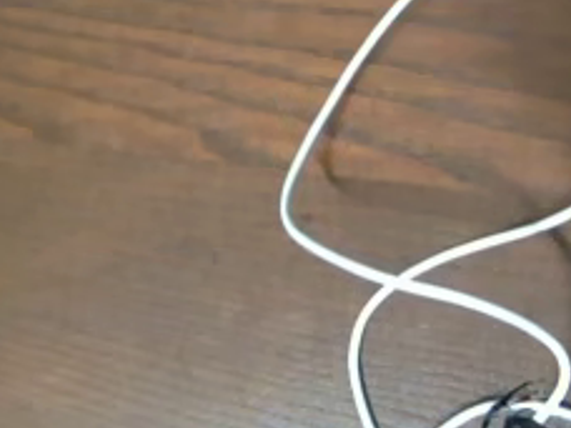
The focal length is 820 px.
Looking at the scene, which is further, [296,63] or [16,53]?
[16,53]

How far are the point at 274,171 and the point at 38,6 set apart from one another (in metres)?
0.141

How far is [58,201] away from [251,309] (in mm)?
98

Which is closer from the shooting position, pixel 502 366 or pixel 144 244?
pixel 502 366

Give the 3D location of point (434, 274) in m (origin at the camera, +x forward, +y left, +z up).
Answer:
(0.282, -0.049, -0.020)

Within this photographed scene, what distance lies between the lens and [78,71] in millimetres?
342

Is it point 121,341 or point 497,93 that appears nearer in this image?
point 497,93

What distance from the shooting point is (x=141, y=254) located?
1.042 ft

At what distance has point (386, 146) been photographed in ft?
0.966

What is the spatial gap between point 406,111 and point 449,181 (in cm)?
3.0

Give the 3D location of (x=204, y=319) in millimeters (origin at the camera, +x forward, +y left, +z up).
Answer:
(304, 31, -39)

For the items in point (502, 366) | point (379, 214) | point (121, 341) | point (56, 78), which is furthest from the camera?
point (56, 78)

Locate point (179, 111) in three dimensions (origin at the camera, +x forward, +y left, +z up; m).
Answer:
(0.323, 0.043, 0.041)

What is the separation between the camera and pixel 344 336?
28.7 centimetres

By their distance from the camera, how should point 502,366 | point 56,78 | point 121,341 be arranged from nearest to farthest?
point 502,366
point 121,341
point 56,78

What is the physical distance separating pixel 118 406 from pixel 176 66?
0.137 m

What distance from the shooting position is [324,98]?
1.000 feet

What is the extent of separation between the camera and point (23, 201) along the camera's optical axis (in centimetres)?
33.9

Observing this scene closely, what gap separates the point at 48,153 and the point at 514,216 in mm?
188

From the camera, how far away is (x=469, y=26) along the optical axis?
0.293m

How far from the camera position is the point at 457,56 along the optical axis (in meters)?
0.292

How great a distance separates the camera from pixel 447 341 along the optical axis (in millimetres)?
276

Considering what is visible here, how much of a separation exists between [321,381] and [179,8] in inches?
6.30
